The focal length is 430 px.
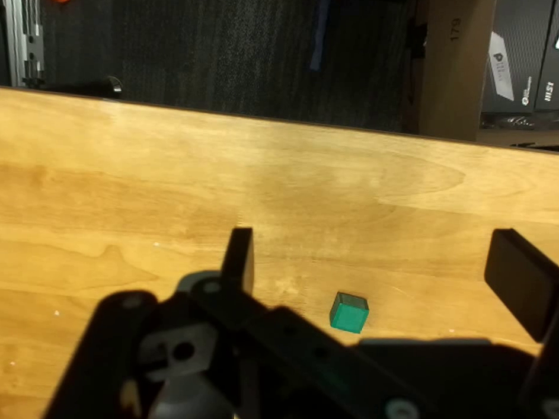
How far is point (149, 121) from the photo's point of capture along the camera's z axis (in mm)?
441

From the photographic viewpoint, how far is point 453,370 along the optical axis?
0.282 ft

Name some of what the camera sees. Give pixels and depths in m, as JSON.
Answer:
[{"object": "table", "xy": [90, 204], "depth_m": 0.474}, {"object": "dark box", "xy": [530, 38], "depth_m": 0.936}, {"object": "pale label", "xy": [501, 68], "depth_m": 0.958}, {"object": "green block", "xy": [350, 317], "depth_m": 0.476}, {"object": "cardboard box", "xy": [446, 68], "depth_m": 0.853}]

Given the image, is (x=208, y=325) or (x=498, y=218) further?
(x=498, y=218)

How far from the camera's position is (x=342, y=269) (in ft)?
1.593

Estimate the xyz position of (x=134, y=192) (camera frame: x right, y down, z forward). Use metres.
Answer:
(-0.153, -0.018, 0.467)

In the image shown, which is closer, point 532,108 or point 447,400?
point 447,400

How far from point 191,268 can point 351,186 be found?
0.660 ft

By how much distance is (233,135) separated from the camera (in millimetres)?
441

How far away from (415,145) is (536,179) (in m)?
0.131

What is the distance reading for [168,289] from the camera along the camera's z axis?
1.658 feet

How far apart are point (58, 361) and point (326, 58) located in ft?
3.008

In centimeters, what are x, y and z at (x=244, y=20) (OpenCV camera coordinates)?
(-8.9, -48.3, 111.7)

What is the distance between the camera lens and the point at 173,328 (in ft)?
0.361

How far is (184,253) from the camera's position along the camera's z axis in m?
0.489

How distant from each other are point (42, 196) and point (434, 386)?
1.593 ft

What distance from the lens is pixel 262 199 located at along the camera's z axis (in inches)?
18.22

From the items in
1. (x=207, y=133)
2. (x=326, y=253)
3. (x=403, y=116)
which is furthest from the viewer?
(x=403, y=116)
